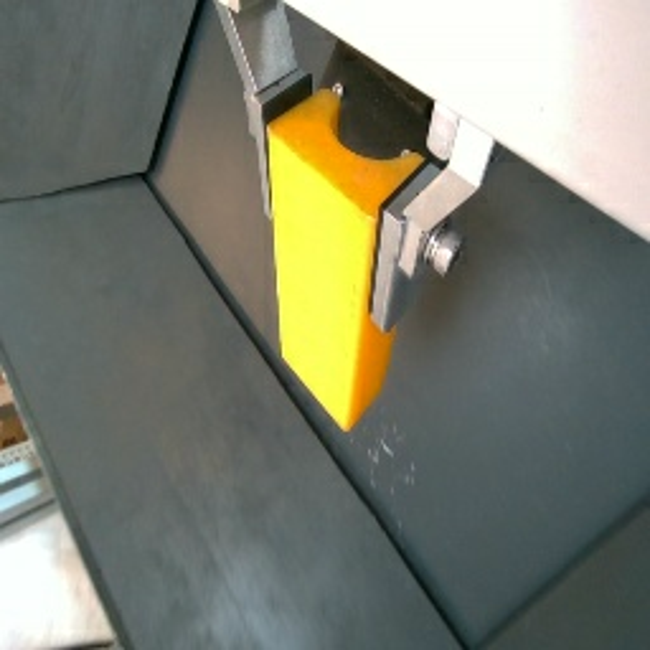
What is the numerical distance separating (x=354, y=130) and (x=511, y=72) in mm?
270

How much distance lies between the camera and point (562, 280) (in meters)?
0.26

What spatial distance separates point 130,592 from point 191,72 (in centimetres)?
38.8

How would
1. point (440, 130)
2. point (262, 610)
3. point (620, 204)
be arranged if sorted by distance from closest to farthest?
point (620, 204)
point (440, 130)
point (262, 610)

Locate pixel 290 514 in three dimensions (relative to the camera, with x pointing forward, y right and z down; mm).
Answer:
(346, -23, 124)

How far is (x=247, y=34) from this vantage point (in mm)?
119

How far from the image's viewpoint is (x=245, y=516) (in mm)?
346

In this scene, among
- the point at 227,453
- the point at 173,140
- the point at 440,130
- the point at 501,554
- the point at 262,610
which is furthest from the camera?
the point at 173,140

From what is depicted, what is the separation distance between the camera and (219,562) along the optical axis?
334 mm

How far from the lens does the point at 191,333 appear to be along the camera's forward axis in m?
0.41

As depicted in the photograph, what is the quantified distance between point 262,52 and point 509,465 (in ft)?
0.88

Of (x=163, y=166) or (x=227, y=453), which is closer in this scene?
(x=227, y=453)

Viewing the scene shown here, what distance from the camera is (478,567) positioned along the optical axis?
0.31 metres

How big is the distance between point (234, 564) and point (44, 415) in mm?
219

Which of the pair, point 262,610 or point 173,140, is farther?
point 173,140

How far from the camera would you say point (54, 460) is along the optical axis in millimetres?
367

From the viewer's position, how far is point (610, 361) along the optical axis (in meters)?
0.25

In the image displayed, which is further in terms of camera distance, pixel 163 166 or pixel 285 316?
pixel 163 166

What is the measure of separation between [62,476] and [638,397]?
0.46 meters

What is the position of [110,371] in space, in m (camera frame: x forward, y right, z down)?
(0.396, -0.208, 0.036)

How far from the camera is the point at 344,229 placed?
4.93 inches

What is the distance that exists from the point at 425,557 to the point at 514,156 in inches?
9.68

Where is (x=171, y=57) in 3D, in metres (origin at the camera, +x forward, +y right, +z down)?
(0.419, -0.156, -0.215)
